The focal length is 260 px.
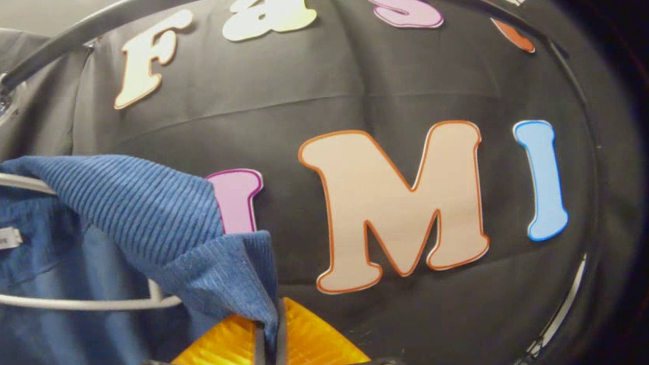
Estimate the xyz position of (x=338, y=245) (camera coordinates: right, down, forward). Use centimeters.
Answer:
(2.6, 11.5, 39.3)

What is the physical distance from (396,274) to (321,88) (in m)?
0.405

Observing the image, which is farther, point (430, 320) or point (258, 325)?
point (430, 320)

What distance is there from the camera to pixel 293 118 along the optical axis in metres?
0.436

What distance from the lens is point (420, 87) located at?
1.453 feet

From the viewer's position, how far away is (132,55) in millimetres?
482

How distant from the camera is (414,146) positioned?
419 millimetres

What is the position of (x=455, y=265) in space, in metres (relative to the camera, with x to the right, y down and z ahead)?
(0.261, 0.168, 0.408)

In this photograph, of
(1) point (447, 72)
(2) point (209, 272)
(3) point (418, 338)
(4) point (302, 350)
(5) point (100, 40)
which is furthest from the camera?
(5) point (100, 40)

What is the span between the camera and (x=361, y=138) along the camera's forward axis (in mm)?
404

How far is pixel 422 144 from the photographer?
16.47 inches

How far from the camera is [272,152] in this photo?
0.427 m

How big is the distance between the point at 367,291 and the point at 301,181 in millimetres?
256

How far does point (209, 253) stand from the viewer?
10.4 centimetres

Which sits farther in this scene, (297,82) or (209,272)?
(297,82)

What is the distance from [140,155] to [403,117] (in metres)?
0.554

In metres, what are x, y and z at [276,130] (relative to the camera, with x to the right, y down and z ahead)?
(-0.084, -0.108, 0.434)

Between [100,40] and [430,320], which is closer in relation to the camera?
[430,320]

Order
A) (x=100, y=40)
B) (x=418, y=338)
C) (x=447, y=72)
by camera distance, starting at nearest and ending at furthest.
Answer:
1. (x=418, y=338)
2. (x=447, y=72)
3. (x=100, y=40)

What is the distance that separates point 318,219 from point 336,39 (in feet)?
1.409

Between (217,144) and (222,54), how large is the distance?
0.850ft

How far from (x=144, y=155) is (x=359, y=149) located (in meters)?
0.449

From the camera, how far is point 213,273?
10.2 cm
